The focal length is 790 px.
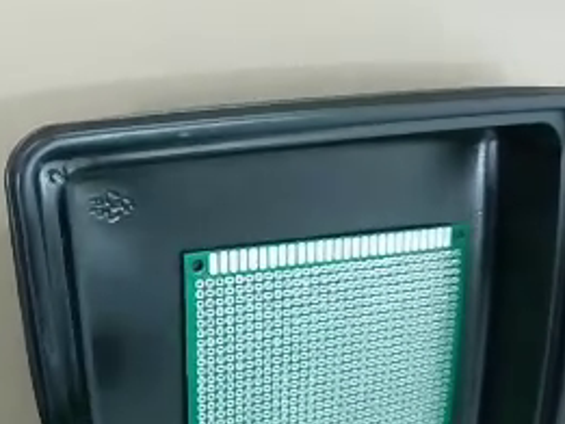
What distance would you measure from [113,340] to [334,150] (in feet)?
0.23

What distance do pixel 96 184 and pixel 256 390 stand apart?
0.07 metres

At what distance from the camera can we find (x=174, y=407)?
18.7cm

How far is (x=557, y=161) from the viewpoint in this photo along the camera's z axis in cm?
18.7

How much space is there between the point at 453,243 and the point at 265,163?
6.0 centimetres

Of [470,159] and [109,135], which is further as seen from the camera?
[470,159]

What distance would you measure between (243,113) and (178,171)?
0.091ft

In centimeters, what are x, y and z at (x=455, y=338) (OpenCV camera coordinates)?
(5.0, 3.5, 21.8)

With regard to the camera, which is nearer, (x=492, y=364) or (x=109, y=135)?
(x=109, y=135)

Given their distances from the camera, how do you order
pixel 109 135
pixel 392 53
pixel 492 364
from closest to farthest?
pixel 109 135 → pixel 392 53 → pixel 492 364

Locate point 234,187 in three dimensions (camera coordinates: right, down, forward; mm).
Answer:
(-11, -6, 181)

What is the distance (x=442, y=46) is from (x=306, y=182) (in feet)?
0.17

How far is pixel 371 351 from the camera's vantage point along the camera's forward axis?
8.17 inches

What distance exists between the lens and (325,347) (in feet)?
0.66

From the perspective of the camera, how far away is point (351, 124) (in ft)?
0.54

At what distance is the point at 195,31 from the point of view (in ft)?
0.56

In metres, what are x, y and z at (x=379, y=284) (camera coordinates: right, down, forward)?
(0.026, 0.019, 0.203)

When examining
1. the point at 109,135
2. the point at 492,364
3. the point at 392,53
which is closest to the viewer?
the point at 109,135

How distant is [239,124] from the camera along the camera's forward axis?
15.4 centimetres

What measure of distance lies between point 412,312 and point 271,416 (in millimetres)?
47

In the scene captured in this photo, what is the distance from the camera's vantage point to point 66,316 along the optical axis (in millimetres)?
150

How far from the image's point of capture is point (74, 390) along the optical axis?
0.16 m
